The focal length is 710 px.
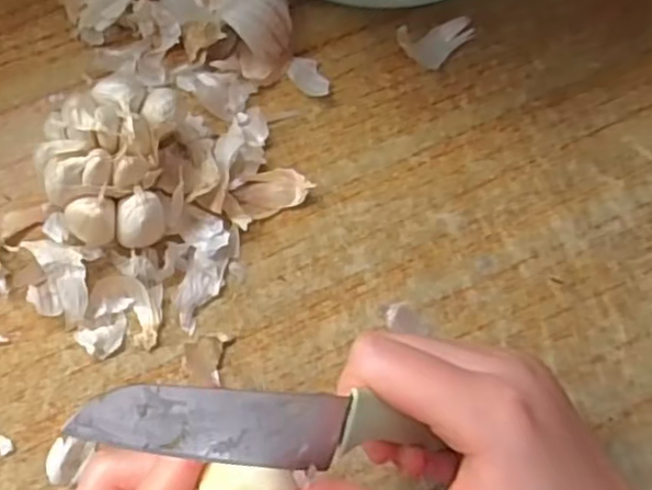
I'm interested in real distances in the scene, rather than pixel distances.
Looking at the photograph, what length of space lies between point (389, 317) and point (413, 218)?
45 mm

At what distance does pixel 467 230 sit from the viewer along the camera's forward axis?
1.022ft

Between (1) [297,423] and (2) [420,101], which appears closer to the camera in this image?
(1) [297,423]

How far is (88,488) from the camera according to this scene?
21.2cm

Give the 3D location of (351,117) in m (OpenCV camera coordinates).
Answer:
(0.010, -0.056, 0.315)

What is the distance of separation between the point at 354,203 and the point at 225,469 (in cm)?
13.7

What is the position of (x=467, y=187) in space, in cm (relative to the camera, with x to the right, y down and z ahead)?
(5.7, -2.5, 31.6)

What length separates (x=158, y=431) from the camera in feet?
0.564

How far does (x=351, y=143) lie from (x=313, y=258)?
5.4cm

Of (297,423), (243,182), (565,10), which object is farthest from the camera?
(565,10)

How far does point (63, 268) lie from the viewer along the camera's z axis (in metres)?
0.265

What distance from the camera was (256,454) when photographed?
19.8 cm

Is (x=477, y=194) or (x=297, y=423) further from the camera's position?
(x=477, y=194)

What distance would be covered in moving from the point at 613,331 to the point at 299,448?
0.157 metres

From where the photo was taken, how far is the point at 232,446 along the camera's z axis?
19.1 cm

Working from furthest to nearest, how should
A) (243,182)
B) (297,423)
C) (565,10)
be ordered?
1. (565,10)
2. (243,182)
3. (297,423)

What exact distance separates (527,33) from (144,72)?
174 millimetres

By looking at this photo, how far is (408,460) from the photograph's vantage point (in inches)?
9.64

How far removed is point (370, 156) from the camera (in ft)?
1.028

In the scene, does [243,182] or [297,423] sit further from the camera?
[243,182]

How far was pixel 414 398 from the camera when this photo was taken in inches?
8.71

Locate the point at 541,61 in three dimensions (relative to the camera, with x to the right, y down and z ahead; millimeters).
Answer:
(93, -82, 336)

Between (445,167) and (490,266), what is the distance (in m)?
0.045
